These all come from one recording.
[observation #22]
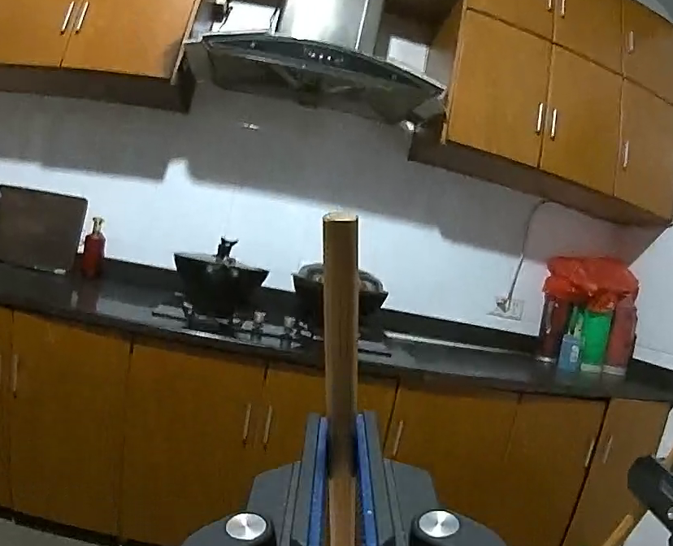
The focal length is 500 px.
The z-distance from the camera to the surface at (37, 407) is 1.25 m.
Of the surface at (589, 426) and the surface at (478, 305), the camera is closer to the surface at (589, 426).
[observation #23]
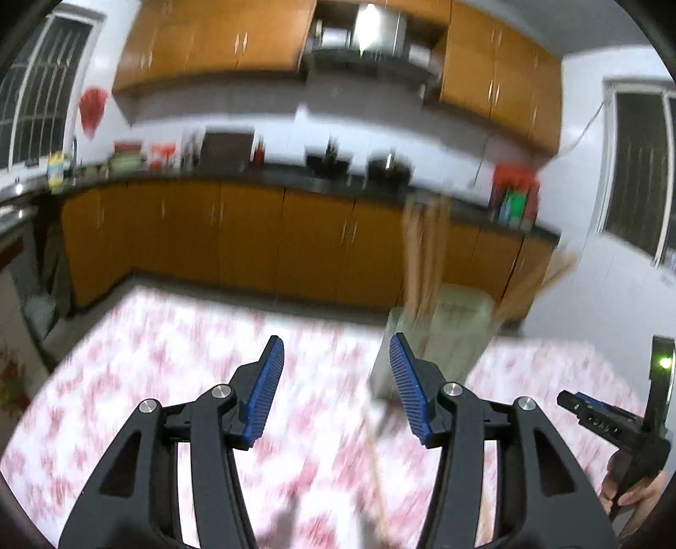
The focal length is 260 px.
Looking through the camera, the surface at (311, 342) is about 0.42 m away.
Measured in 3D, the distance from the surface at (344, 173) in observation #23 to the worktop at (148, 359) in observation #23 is 1.51 m.
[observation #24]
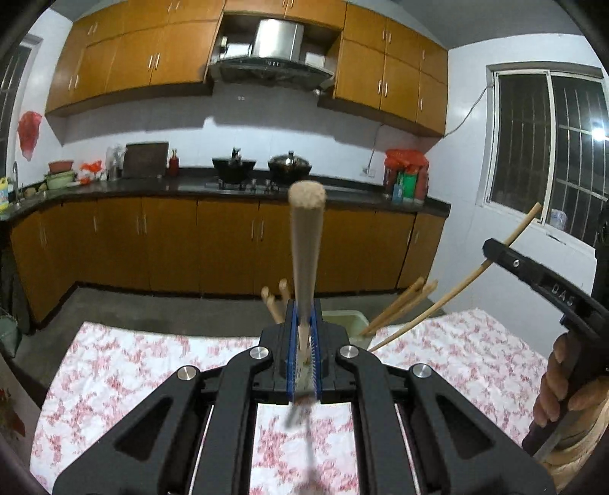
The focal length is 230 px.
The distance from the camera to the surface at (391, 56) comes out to 1.35 m.
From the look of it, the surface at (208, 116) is 1.59 m from the camera.
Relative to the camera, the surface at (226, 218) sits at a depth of 1.37 m.
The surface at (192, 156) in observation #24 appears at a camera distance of 1.67 m.
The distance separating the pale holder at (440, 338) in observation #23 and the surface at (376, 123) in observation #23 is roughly 1.87 m.
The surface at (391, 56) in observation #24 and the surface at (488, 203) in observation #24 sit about 1.43 m from each other.
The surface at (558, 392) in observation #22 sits 1.53 m from the camera.
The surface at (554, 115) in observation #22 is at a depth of 1.71 m.
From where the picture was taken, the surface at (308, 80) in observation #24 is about 1.44 m away.
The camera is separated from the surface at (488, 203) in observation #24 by 1.43 m.
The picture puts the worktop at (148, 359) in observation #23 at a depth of 0.29 m.
